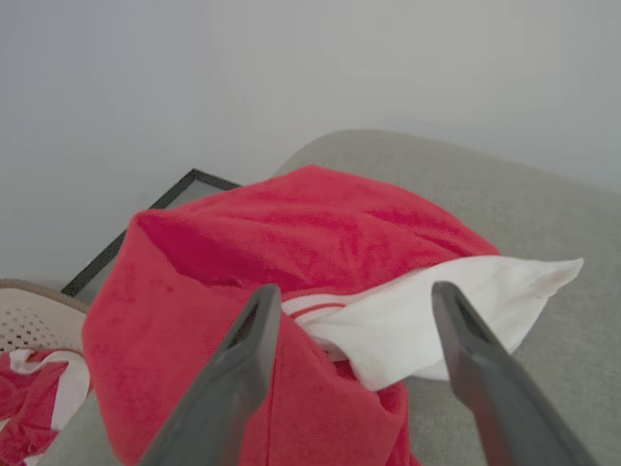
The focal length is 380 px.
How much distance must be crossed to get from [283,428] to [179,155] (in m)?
0.72

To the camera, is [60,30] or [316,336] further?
[60,30]

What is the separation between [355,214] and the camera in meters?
0.22

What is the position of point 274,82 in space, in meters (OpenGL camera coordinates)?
(-0.051, 0.215, -0.556)

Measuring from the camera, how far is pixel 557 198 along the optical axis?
0.30 metres

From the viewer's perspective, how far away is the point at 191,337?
0.17 meters

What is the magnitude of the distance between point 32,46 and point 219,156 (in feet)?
1.05

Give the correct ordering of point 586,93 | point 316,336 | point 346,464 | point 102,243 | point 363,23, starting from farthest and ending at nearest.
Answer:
1. point 102,243
2. point 363,23
3. point 586,93
4. point 316,336
5. point 346,464

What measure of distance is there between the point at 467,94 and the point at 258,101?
31.6 centimetres

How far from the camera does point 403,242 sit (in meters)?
0.21

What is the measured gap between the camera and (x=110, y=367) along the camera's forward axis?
0.543ft

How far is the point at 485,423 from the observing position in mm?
67

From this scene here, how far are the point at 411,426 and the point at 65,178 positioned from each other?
23.27 inches

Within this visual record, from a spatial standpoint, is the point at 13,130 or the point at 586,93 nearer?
the point at 586,93

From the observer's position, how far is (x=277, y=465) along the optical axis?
0.15 m

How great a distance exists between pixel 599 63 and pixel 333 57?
29.6 cm

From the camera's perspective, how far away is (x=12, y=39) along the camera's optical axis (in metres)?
0.45

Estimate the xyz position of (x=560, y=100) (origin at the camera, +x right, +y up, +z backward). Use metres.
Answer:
(0.268, 0.144, -0.378)

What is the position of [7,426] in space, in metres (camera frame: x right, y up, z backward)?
(-0.388, -0.248, -0.511)

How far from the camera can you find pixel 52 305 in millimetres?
535

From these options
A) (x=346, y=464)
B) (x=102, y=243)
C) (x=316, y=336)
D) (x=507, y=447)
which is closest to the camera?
(x=507, y=447)

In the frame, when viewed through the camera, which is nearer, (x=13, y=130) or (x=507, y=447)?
(x=507, y=447)

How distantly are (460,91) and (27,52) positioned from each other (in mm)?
506
